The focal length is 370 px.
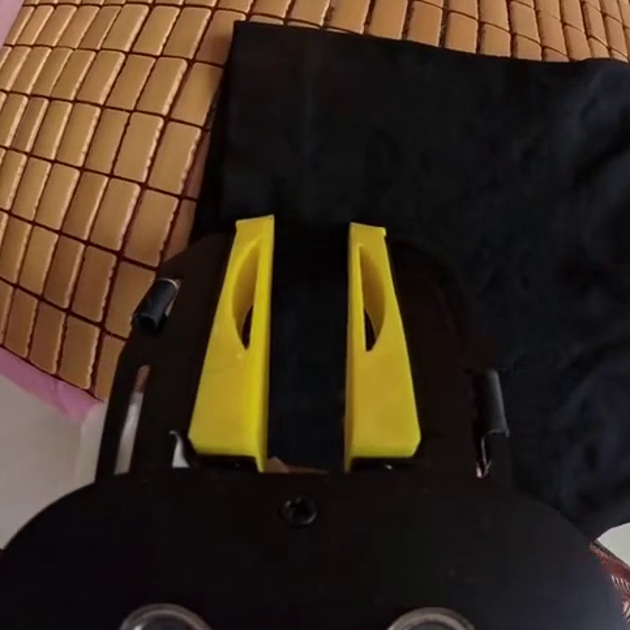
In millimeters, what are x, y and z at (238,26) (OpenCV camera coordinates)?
(-52, -184, 186)

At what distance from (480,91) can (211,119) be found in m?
0.180

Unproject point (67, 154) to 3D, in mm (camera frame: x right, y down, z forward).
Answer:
(-171, -99, 198)

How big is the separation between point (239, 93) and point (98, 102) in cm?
10.3

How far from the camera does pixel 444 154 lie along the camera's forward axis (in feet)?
0.664

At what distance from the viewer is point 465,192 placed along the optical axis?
20.6 cm

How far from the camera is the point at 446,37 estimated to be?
0.193m

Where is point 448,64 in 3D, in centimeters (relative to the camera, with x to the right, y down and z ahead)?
(9.2, -16.2, 19.6)

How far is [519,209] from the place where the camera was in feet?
0.682

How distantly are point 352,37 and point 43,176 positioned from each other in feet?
0.774

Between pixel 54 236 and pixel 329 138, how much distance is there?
192 millimetres

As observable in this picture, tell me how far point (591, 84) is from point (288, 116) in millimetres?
229

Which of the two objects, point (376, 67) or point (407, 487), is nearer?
point (407, 487)

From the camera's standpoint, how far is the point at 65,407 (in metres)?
0.226

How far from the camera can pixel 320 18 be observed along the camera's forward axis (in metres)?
0.190

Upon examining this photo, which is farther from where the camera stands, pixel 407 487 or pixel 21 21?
pixel 21 21

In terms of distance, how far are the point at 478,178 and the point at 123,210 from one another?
22.3cm

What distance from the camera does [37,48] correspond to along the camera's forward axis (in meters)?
0.190

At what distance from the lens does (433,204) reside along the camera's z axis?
0.206 m

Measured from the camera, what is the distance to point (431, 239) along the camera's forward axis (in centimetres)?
20.7

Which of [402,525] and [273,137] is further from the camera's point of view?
[273,137]
